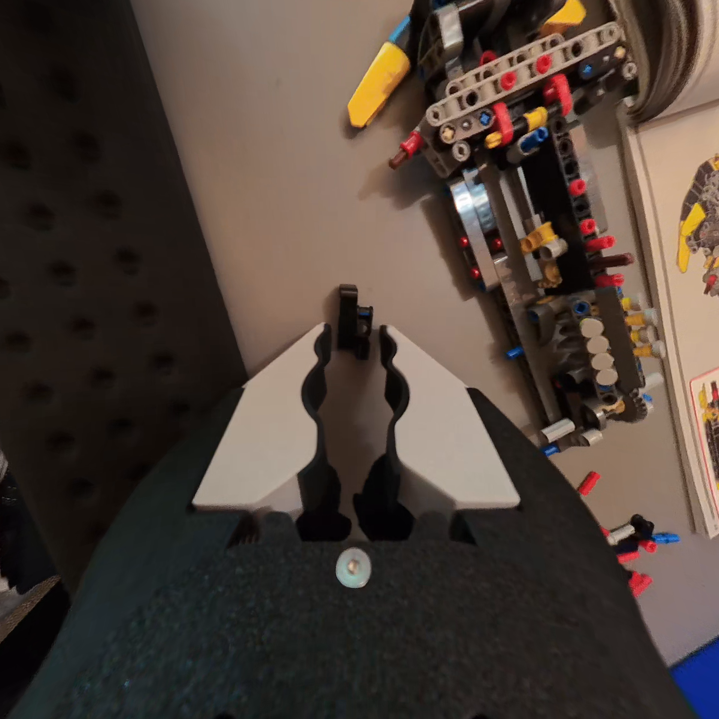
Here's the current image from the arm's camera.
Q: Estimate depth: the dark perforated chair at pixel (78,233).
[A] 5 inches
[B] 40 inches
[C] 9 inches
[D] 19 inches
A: A
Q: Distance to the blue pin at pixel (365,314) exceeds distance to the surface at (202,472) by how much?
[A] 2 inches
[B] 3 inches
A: B
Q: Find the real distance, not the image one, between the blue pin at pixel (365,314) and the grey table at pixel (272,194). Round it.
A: 3 inches
